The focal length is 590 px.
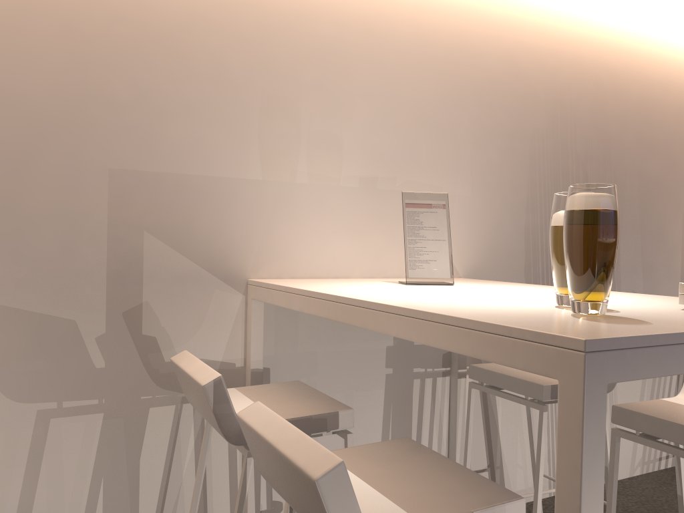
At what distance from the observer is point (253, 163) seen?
218 cm

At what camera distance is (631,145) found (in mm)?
3161

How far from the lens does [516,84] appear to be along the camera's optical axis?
2.77 m

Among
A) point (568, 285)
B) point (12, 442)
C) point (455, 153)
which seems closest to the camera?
point (568, 285)

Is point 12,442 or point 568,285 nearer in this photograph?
point 568,285

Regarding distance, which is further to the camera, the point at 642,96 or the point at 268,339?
the point at 642,96

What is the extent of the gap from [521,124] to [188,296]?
5.68ft

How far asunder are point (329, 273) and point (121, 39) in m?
1.11

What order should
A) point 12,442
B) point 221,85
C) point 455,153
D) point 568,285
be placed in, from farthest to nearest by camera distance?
point 455,153, point 221,85, point 12,442, point 568,285

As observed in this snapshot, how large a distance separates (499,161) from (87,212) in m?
1.78

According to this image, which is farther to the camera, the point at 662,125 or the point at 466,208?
the point at 662,125

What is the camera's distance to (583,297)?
1172mm

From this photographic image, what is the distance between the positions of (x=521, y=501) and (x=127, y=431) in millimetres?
1384

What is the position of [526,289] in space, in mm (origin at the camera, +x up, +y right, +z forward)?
(-109, 606, 1950)

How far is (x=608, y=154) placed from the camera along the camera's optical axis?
308cm

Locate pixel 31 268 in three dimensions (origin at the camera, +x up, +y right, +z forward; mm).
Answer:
(-39, -971, 1850)

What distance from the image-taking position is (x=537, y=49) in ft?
9.27

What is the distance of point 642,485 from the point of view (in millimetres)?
3113

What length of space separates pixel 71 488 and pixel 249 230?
1038mm

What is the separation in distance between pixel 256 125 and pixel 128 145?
463 mm

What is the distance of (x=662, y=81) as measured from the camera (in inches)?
129

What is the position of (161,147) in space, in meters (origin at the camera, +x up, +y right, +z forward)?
(0.37, -0.62, 2.03)

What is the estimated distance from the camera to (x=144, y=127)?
1998 millimetres
